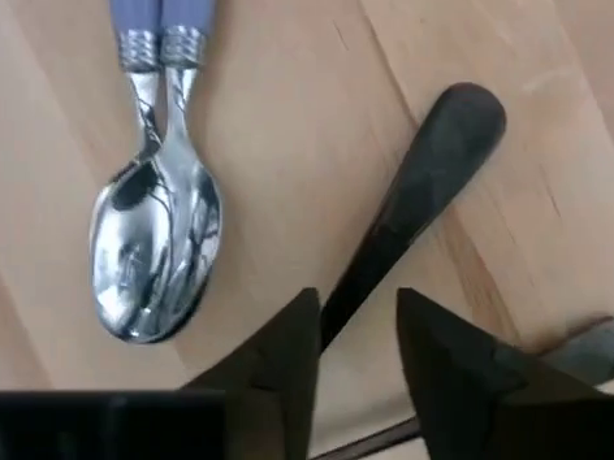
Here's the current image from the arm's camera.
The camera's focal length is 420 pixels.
> Estimate the camera's range to the spot at column 276, row 320.
84 mm
> the depth at the black spoon at column 411, row 196?
105 mm
> Work out how far the spot at column 230, row 112 is from the camera's viewpoint.
121 mm
> I'd like the distance from the camera to the spot at column 125, row 18.
116 mm
> how far away is the spot at column 276, row 320 from the spot at column 230, row 112
65 mm
> Please tell me the depth of the spot at column 487, row 209 as seen from the camera.
114 mm
